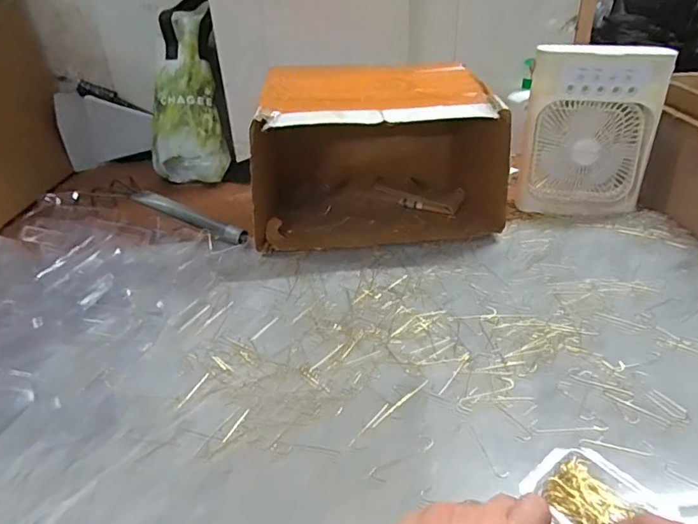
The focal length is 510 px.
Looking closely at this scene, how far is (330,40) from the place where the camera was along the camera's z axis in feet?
2.922

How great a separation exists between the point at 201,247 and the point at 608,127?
0.652 m

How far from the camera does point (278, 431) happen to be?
0.469 metres

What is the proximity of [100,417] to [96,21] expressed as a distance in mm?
820

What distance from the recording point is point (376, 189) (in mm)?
854

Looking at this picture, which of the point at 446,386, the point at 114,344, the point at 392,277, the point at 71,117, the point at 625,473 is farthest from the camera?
the point at 71,117

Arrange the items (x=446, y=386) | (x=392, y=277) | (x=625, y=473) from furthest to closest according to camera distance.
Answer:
1. (x=392, y=277)
2. (x=446, y=386)
3. (x=625, y=473)

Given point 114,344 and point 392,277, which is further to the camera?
point 392,277

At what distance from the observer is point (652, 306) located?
595 millimetres

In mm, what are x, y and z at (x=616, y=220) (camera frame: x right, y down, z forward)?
(424, -65, 782)

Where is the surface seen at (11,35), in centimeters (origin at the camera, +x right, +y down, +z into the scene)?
(-60.0, -40.4, 94.2)

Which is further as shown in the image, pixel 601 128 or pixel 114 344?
pixel 601 128

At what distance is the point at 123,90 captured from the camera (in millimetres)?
1063

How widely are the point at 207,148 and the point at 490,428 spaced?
0.728 meters

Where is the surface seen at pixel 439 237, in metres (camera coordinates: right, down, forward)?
(0.136, -0.037, 0.752)

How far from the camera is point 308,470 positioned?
1.411 feet

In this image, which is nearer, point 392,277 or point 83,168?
point 392,277

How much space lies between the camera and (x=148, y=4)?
0.994 m

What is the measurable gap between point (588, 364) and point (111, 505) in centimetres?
45.8

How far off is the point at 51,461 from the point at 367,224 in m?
0.482

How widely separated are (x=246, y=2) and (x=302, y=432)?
0.724 metres

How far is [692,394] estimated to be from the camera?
0.473 m

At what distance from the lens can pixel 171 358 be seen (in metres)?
0.567
